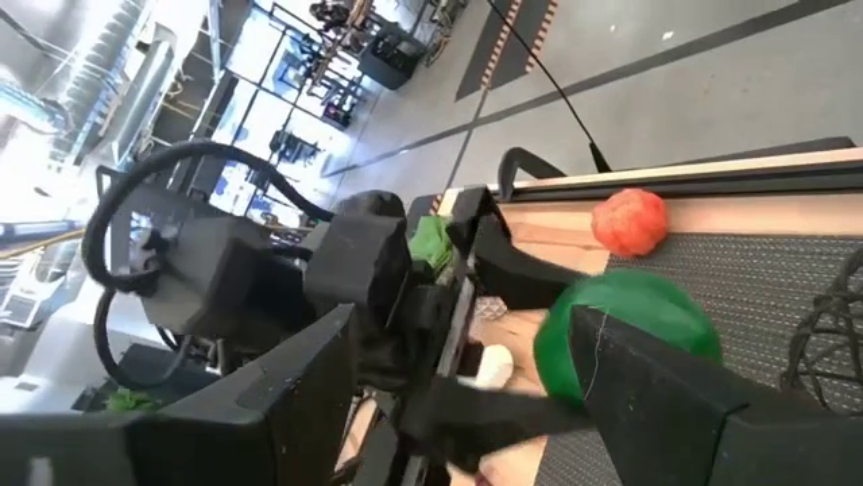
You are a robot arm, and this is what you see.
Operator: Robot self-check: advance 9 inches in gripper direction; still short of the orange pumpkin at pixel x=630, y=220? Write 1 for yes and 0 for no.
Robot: 1
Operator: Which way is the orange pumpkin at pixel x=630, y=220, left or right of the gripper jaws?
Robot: Right.
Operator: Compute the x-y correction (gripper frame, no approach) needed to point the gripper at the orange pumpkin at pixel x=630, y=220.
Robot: 7.7 inches to the right / 3.0 inches down.
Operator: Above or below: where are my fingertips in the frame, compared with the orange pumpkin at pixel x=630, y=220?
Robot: Below.
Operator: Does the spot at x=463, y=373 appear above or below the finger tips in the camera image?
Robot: Below.
